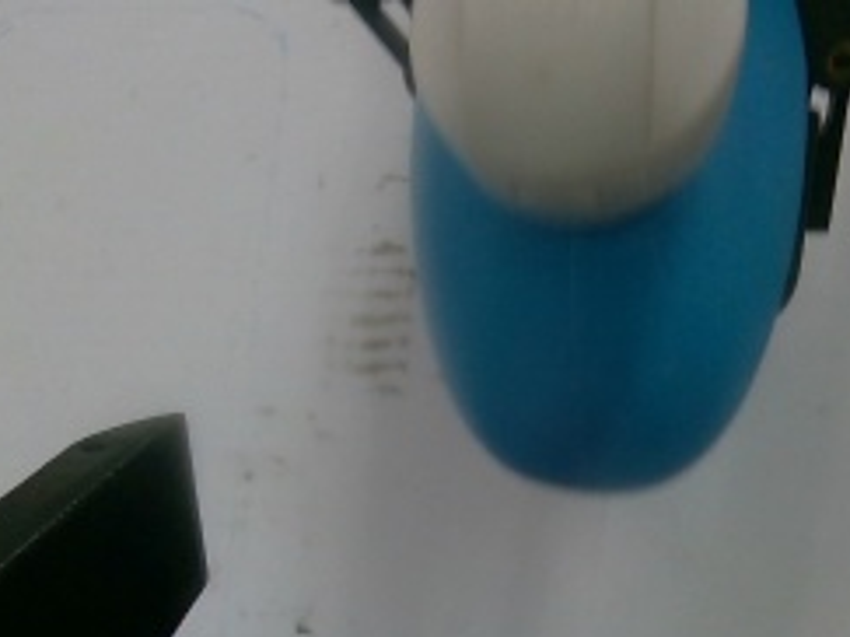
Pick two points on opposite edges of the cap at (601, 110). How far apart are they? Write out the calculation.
Actual span ≈ 3.1 cm
Edges: (428, 110), (725, 110)
Span in pixels = 725 − 428 = 297 px
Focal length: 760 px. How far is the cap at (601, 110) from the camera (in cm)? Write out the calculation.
Depth = focal length × actual span ÷ span in pixels = 760 × 3.1 ÷ 297 = 7.9 cm
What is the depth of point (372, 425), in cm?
35.3
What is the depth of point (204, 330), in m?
0.37
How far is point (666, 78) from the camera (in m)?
0.07
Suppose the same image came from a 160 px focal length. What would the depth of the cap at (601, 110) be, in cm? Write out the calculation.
Depth = focal length × actual span ÷ span in pixels = 160 × 3.1 ÷ 297 = 1.7 cm
